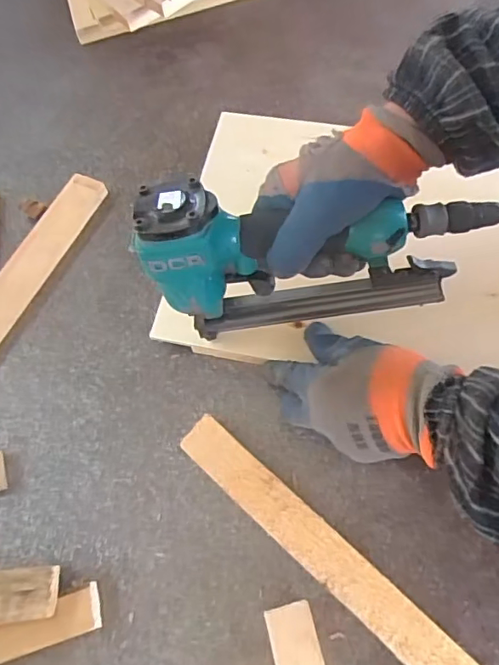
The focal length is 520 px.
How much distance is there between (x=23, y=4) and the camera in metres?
0.746

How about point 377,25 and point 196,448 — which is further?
point 377,25

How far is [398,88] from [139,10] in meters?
0.444

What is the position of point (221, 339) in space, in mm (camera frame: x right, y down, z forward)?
(-26, 5, 489)

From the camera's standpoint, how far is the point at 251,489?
0.445 meters

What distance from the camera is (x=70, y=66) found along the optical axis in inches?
26.89

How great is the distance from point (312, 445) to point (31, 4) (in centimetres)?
76.2

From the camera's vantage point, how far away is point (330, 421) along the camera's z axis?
1.374ft

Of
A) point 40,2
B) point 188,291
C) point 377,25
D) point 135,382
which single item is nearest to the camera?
point 188,291

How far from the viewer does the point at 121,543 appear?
0.457 metres

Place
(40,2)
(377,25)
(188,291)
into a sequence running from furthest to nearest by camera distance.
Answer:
(40,2) → (377,25) → (188,291)

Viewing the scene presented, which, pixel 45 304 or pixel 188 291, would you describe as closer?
pixel 188 291

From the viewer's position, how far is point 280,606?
42.3cm

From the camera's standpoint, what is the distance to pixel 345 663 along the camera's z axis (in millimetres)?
421

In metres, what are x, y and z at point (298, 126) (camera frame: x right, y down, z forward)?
(0.057, -0.237, 0.580)

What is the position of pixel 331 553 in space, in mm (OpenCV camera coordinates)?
(63, 168, 428)

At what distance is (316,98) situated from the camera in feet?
2.064

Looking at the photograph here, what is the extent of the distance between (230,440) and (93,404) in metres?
0.139

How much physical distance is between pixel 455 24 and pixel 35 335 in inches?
18.10

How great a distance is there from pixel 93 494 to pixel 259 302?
0.220 m

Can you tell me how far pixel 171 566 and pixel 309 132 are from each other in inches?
17.92

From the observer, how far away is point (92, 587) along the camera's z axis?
1.444 feet

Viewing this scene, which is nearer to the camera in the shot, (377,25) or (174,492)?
(174,492)
